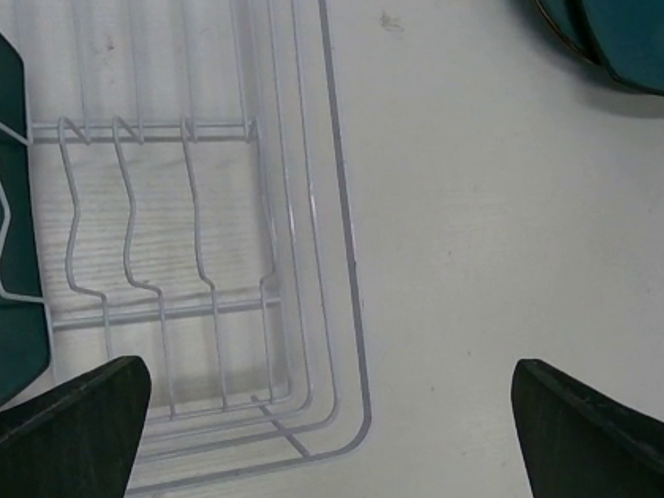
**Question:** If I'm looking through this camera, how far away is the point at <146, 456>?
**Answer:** It's about 365 millimeters away.

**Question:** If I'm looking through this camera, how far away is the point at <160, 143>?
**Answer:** It's about 391 millimeters away.

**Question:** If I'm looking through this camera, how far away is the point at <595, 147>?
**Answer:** It's about 503 millimeters away.

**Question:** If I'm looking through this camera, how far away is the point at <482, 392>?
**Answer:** It's about 444 millimeters away.

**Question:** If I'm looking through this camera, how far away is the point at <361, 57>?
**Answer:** It's about 443 millimeters away.

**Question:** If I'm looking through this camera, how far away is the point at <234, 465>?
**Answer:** It's about 381 millimeters away.

